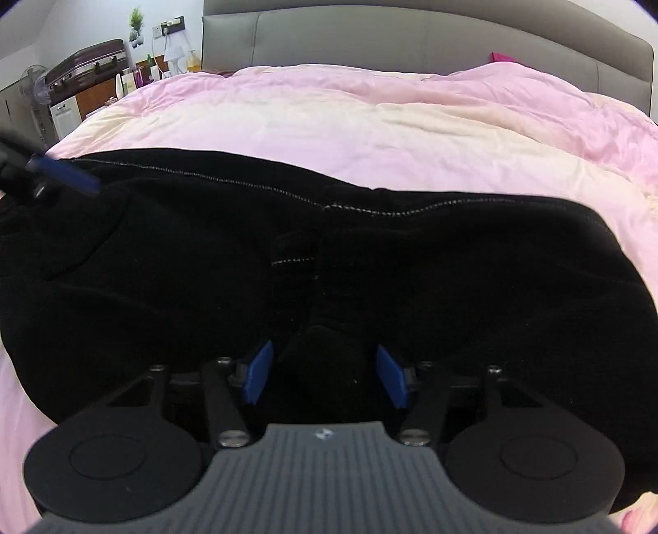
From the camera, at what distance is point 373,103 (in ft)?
1.58

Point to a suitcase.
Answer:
(87, 61)

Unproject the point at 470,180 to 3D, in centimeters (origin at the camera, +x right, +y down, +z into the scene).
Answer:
(15.7, -10.1, 29.8)

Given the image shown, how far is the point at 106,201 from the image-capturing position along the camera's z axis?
23.1cm

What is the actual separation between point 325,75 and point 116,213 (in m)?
0.53

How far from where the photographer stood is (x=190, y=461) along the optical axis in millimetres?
45

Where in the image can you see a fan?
(39, 89)

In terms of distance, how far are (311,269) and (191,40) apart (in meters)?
1.73

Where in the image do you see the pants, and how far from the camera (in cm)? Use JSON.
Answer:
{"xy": [451, 279], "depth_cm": 13.1}

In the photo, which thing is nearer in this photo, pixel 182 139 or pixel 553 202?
pixel 553 202

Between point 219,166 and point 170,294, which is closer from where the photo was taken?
point 170,294

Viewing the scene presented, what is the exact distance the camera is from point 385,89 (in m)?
0.49

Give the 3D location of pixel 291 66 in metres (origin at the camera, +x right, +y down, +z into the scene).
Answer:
(-0.111, -0.682, 0.843)

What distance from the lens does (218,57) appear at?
1.02 metres

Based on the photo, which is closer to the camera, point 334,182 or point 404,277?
point 404,277

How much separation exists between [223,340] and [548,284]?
160 mm

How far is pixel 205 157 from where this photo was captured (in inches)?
10.51

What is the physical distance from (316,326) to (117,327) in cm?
11.0

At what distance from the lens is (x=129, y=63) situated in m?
1.29

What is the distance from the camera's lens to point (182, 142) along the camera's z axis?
0.41 meters

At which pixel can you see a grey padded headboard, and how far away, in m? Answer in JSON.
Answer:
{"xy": [411, 37], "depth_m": 0.759}
